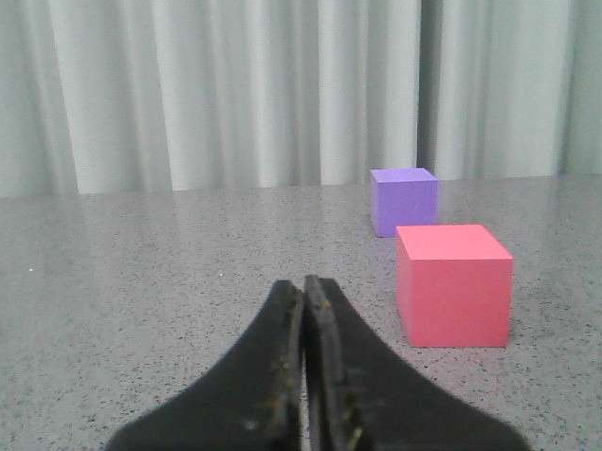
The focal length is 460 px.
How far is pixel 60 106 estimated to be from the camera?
69.3 centimetres

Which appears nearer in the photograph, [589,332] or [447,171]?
[589,332]

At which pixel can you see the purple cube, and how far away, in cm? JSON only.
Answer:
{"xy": [404, 201], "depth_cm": 47.4}

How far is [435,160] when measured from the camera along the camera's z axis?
720 millimetres

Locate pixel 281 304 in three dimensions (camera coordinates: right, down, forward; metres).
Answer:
(-0.004, 0.017, 0.104)

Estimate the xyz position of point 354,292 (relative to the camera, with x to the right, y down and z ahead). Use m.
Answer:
(0.042, 0.053, 0.373)

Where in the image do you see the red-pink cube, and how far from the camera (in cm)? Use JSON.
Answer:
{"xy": [454, 285], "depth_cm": 28.3}

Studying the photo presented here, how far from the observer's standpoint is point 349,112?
68.8 centimetres

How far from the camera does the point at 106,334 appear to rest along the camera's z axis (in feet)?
1.082

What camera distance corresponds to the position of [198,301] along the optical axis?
369 mm

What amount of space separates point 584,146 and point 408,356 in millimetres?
609

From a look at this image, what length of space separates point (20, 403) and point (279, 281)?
0.228m

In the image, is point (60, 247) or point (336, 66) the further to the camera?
point (336, 66)

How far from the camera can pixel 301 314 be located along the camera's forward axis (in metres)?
0.110

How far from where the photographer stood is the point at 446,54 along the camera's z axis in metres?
0.660

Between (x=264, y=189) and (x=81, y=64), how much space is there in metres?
0.316

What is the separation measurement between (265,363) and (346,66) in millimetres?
643

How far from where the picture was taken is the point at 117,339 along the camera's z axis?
324 millimetres

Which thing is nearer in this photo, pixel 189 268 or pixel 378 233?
pixel 189 268
